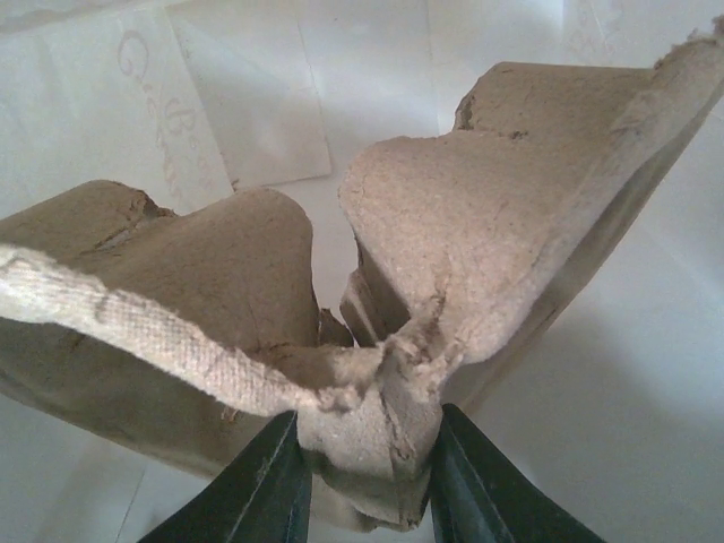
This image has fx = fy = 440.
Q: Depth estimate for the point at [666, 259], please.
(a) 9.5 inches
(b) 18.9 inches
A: a
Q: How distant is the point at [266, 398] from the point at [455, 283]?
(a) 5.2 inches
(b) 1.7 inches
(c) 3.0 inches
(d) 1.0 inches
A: b
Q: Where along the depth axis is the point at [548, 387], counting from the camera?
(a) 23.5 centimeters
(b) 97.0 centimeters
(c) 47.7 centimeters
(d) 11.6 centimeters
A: a
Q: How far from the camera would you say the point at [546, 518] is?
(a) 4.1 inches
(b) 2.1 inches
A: b
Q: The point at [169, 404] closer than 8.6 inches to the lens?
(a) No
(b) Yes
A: b
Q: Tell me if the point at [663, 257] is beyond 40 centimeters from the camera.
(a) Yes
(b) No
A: b
